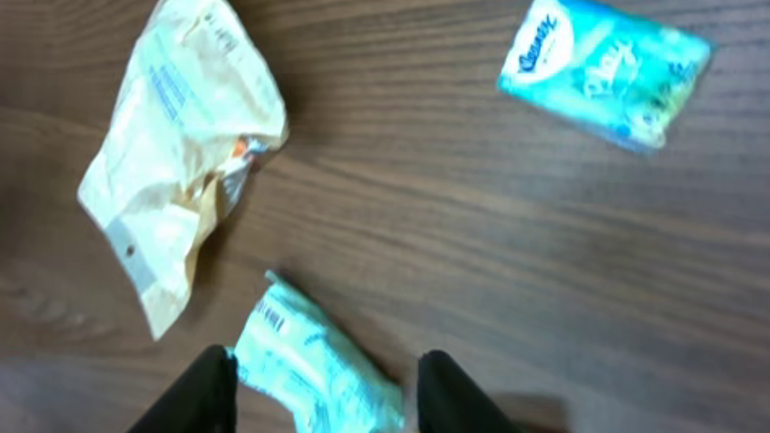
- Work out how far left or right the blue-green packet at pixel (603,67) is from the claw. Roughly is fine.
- Maybe 11 cm to the right.
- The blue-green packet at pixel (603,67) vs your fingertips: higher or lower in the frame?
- In the frame, the blue-green packet at pixel (603,67) appears higher than the fingertips.
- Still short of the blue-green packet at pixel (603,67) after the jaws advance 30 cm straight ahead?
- no
